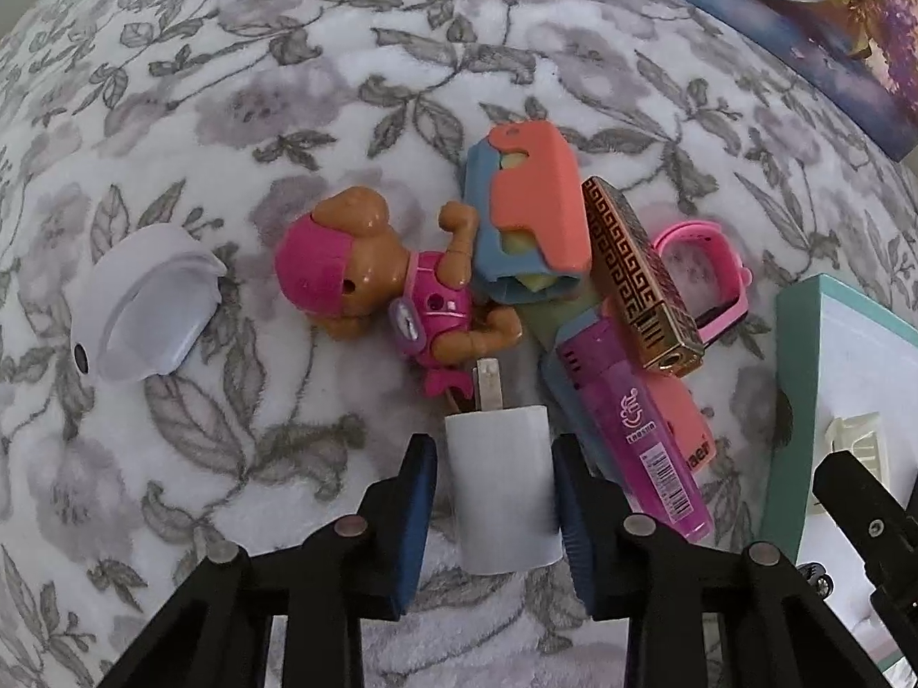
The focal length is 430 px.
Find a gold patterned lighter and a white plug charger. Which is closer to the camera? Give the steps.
Gold patterned lighter: pixel (637, 278), depth ≈ 13.0 cm
White plug charger: pixel (502, 486), depth ≈ 10.0 cm
Comparison: 10.0 < 13.0
Closer to the camera: white plug charger
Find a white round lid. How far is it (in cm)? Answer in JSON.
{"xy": [138, 313], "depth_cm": 12.1}
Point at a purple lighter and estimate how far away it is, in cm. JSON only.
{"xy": [637, 437], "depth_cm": 12.0}
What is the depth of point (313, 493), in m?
0.127
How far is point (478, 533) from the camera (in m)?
0.098
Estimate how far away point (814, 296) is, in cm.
15.0
